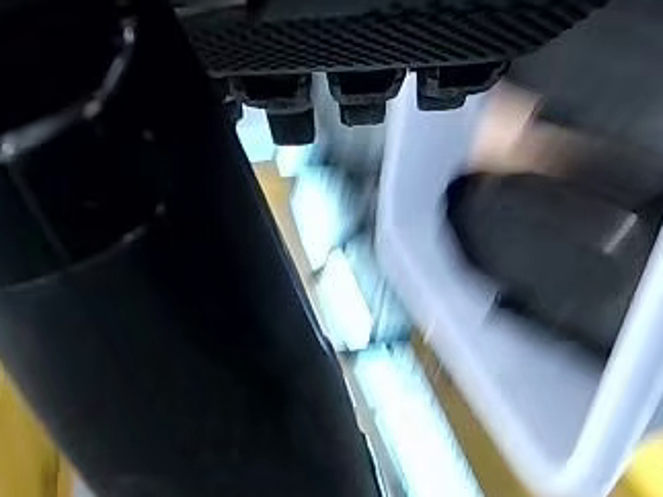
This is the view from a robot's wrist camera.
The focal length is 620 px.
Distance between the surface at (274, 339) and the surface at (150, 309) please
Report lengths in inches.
Looks like 0.6 in.
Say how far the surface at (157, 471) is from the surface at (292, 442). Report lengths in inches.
Just about 0.6 in.
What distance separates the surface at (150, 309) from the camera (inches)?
The camera is 2.4 in from the surface at (150, 309).
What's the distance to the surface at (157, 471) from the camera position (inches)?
Estimated at 2.7 in.
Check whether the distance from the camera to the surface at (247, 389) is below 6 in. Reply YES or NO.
YES
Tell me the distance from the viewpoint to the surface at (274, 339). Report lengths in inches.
Depth: 2.8 in.
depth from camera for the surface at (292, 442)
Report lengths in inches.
I'd say 2.9 in.
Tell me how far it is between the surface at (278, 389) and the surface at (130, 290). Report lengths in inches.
roughly 0.8 in
